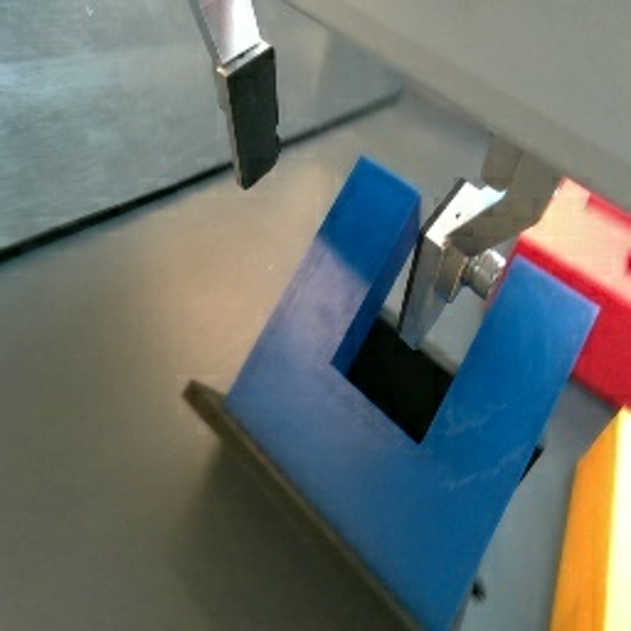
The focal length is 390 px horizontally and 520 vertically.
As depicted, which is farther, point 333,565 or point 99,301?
point 99,301

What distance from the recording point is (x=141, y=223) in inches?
10.59

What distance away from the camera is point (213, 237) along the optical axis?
274 mm

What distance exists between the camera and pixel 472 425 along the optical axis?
0.131m

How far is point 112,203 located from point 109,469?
15.1 cm

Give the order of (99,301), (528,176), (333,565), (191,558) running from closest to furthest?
(528,176), (333,565), (191,558), (99,301)

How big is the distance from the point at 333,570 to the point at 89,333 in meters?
0.159

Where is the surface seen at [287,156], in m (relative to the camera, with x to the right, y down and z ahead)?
(-0.021, -0.116, 0.375)

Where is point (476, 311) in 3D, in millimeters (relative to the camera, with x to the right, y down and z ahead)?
(125, -2, 284)

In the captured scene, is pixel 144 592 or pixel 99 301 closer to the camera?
pixel 144 592

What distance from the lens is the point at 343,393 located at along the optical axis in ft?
0.475

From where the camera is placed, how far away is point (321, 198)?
0.340 meters

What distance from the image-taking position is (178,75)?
1.015 feet

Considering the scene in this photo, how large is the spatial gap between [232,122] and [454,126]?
48.0 cm

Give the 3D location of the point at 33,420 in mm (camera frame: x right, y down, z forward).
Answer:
(-123, 35, 170)

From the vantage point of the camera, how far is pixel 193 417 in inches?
7.35

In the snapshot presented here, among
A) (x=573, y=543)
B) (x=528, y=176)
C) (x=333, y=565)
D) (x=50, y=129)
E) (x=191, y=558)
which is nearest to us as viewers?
(x=528, y=176)

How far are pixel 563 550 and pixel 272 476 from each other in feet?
0.479

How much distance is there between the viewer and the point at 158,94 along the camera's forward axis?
29.4 cm

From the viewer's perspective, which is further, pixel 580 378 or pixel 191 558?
pixel 580 378

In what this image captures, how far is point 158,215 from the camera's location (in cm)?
27.8

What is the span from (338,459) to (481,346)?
0.059 m

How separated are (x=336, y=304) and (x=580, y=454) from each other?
0.173 meters
